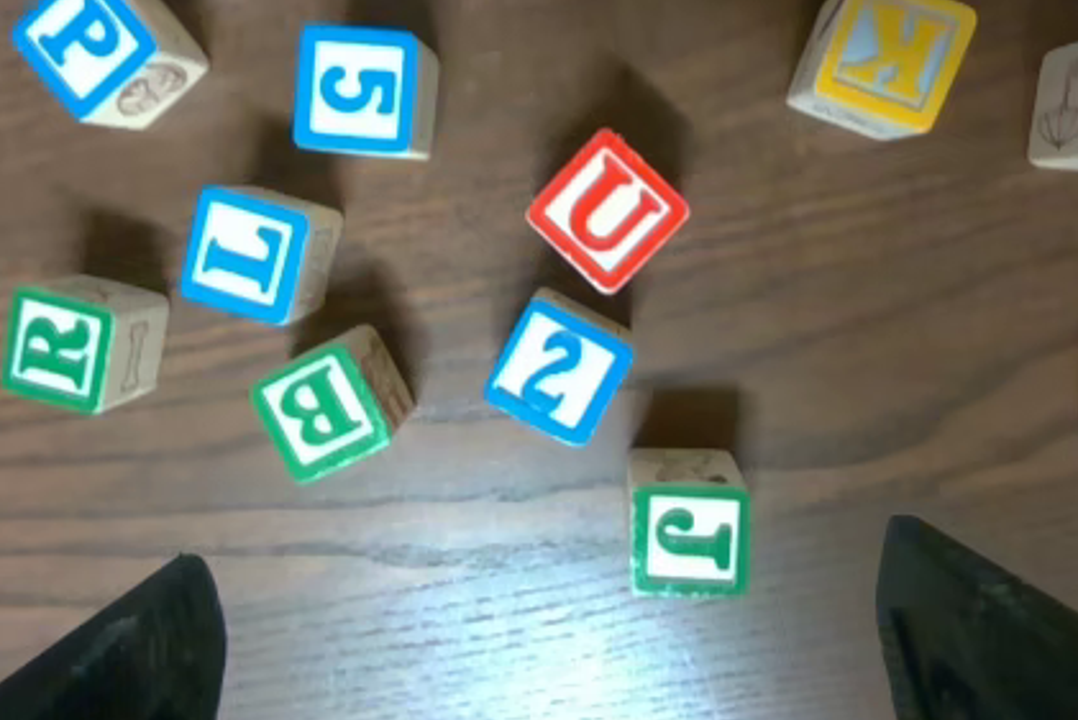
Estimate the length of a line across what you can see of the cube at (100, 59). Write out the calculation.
Physical size ≈ 3.7 cm
Edge pixels: (60, 101), (159, 1)
Apparent size = √((159 − 60)² + (101 − 1)²) = 141 px
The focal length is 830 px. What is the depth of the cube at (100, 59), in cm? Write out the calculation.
Distance from the camera = focal length × physical size / apparent size = 830 × 3.7 / 141 = 21.8 cm
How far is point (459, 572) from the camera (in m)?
0.25
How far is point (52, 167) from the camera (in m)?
0.25
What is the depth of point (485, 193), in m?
0.24
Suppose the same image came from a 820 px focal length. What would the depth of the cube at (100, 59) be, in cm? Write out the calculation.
Distance from the camera = focal length × physical size / apparent size = 820 × 3.7 / 141 = 21.5 cm
